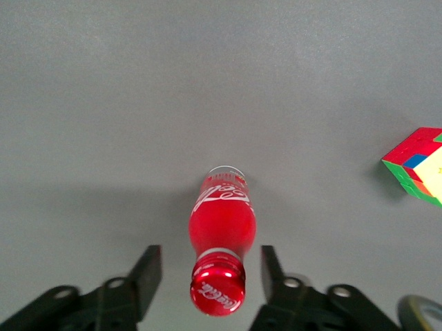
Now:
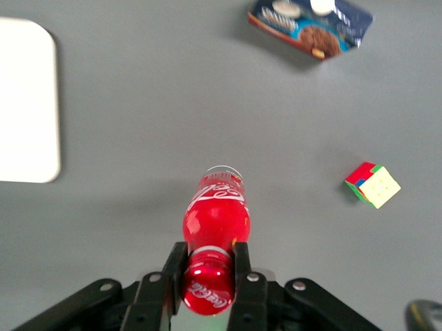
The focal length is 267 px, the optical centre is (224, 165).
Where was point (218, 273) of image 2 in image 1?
moved
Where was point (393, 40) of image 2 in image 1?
out of view
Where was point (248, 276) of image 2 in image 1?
on the gripper
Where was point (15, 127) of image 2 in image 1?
out of view
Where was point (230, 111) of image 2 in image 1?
[180, 36]
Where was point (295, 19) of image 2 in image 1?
out of view
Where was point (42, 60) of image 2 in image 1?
out of view
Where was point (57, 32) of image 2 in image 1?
out of view
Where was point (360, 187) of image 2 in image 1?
[414, 168]
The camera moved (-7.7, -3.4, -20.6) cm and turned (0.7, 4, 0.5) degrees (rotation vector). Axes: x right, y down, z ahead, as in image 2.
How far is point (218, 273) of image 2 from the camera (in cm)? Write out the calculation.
Same point in image 1: it moved, so can't triangulate
Estimated depth ≈ 13.1 cm
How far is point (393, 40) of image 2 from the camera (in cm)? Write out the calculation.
Same point in image 1: out of view, so can't triangulate
Estimated depth ≈ 47.6 cm
